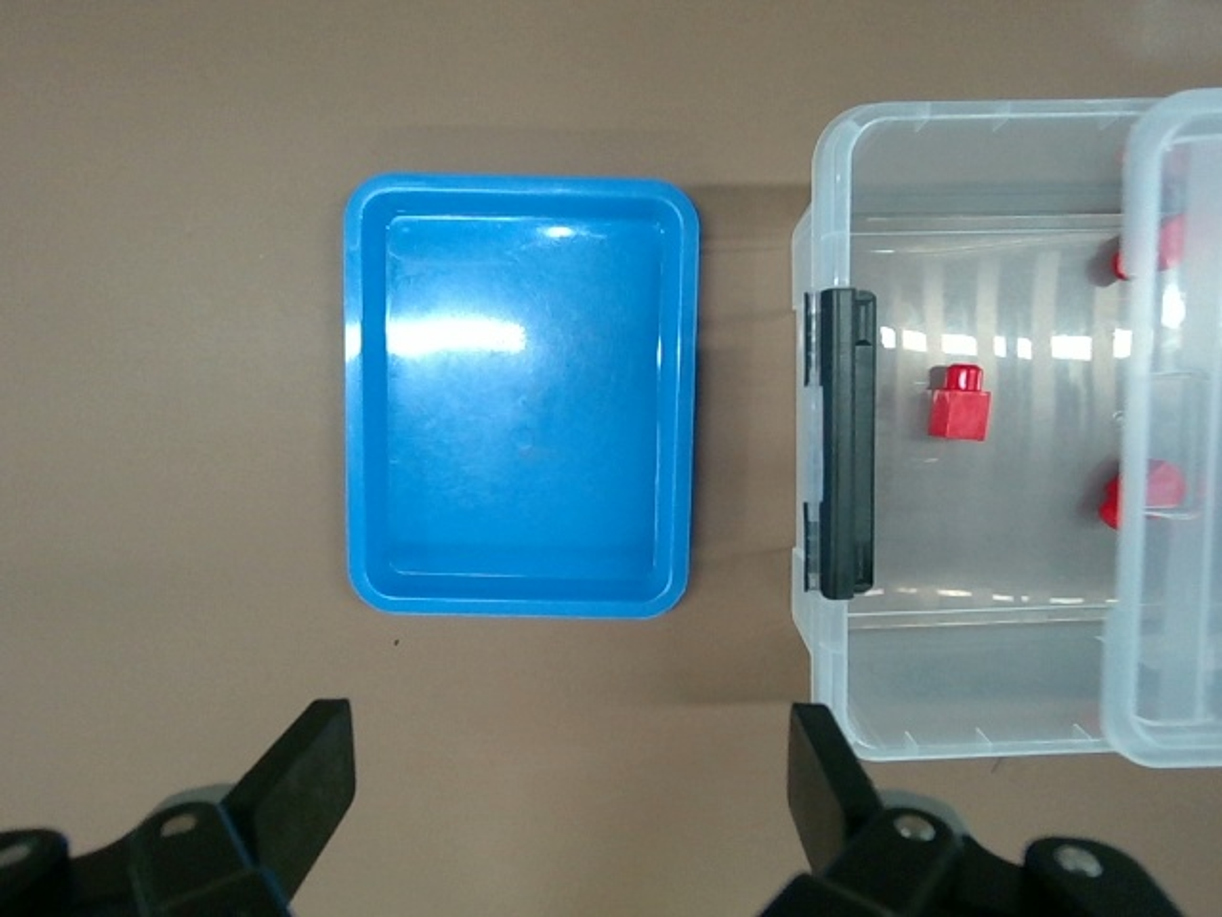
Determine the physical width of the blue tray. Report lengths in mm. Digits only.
263

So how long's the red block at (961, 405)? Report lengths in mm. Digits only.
56

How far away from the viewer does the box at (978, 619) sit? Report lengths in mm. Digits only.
614

